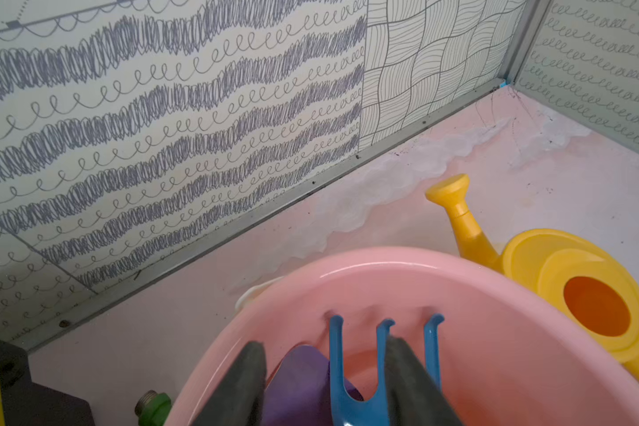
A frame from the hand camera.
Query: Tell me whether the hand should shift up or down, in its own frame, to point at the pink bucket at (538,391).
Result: Down.
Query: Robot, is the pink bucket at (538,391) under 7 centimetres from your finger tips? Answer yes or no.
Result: No.
